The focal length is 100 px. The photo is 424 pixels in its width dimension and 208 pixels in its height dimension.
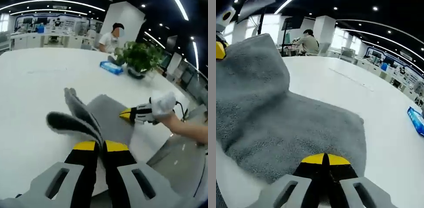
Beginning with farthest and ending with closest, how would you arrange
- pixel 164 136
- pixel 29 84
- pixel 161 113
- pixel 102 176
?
pixel 164 136 > pixel 29 84 > pixel 161 113 > pixel 102 176

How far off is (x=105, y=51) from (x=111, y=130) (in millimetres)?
1798

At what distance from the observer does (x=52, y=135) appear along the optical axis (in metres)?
0.223

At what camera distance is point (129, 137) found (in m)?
0.304

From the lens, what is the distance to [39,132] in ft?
0.686

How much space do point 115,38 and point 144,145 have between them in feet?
6.402

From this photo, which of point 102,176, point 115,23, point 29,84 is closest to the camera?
point 102,176

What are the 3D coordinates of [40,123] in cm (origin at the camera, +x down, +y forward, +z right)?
(5.8, 23.2, -18.4)

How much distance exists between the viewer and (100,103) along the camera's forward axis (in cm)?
38.3

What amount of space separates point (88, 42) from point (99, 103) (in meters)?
3.865

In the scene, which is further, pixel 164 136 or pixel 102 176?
pixel 164 136

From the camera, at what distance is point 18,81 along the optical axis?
0.999 ft

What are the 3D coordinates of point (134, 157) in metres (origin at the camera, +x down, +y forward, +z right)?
(0.167, 0.252, 0.097)

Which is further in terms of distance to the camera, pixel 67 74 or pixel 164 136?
pixel 67 74

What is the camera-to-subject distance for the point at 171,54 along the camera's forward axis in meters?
1.483

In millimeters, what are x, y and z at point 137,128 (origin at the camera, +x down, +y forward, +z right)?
(97, 347, 132)

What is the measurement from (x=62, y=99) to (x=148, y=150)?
36.5cm

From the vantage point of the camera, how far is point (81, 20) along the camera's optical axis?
3976 millimetres

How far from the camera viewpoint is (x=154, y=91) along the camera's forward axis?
0.247m

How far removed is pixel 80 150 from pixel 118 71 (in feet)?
2.164

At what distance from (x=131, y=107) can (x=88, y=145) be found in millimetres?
372

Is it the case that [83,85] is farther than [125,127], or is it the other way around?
[83,85]

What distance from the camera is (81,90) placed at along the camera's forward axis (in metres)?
0.404
